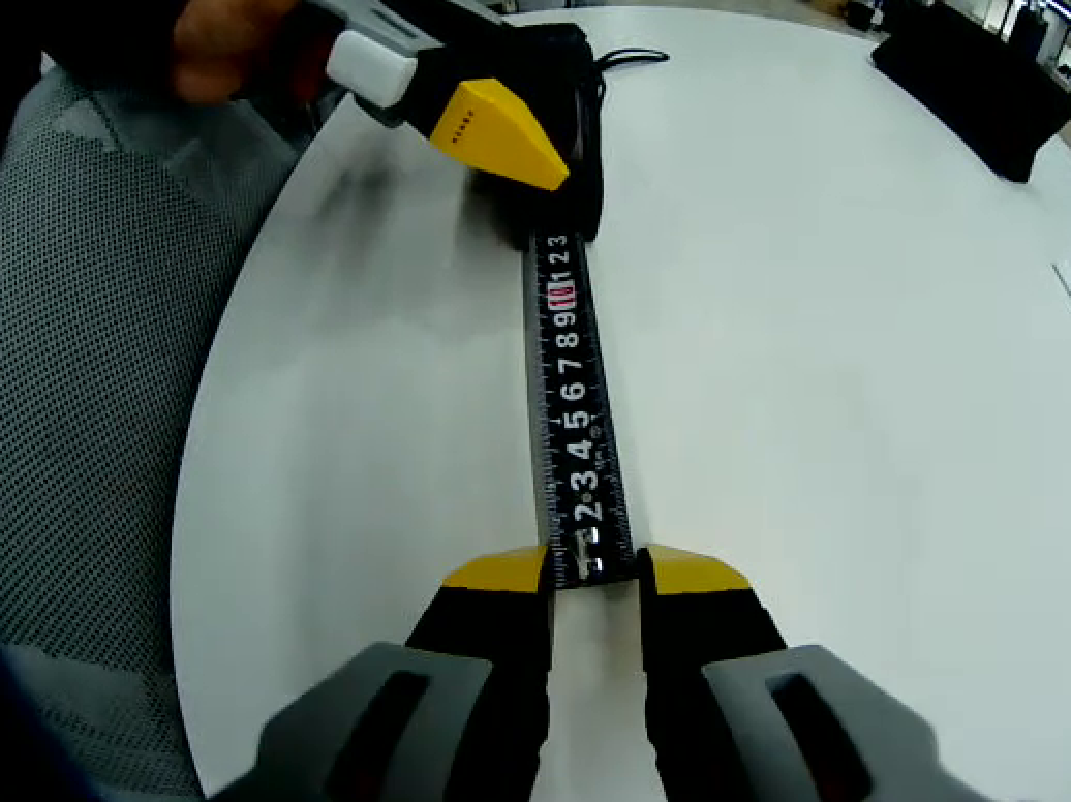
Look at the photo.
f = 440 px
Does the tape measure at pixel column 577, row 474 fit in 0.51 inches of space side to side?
No
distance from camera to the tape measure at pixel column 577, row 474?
124 millimetres
